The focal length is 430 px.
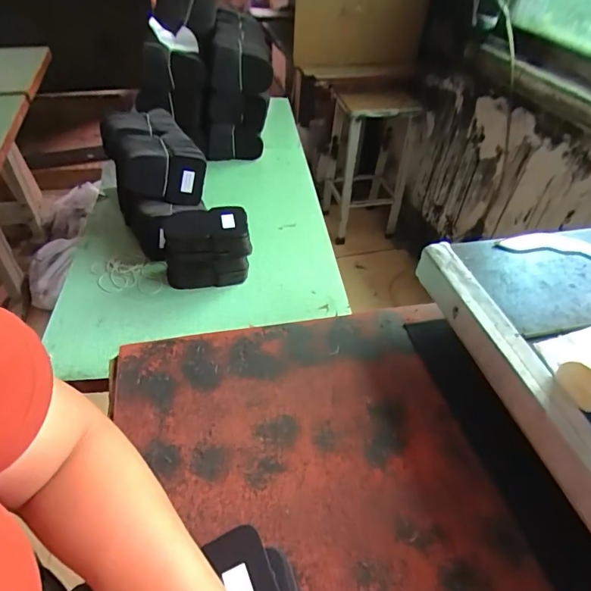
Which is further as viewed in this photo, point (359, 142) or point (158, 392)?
point (359, 142)

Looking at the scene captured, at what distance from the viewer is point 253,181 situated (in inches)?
43.37

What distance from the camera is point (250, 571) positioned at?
373 millimetres

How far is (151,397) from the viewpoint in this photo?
546mm

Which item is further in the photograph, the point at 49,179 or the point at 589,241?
the point at 49,179

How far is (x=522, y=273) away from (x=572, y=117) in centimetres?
94.7

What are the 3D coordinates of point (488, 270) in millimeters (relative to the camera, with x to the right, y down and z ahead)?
(258, -33, 571)

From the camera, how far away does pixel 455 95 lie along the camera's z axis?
1.679m

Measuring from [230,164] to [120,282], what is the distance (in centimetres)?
50.3

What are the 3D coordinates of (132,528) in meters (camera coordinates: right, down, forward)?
(-0.122, 0.175, 0.321)

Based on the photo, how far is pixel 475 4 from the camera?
145.7 cm

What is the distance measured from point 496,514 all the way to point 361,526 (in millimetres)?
147

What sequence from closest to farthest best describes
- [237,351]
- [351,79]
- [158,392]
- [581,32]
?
[158,392] → [237,351] → [581,32] → [351,79]

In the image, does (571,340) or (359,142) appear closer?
(571,340)

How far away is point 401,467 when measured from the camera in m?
0.498

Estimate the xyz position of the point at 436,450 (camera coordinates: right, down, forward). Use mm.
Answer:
(165, 181, 500)

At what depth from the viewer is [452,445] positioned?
50.0 centimetres

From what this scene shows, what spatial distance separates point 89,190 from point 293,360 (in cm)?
159.7

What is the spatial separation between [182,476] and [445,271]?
1.343 feet

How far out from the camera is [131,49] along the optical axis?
1.054 metres

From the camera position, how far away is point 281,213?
0.989 m

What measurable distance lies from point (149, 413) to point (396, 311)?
1.304 ft

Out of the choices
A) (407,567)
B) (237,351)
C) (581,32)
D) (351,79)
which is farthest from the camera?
(351,79)
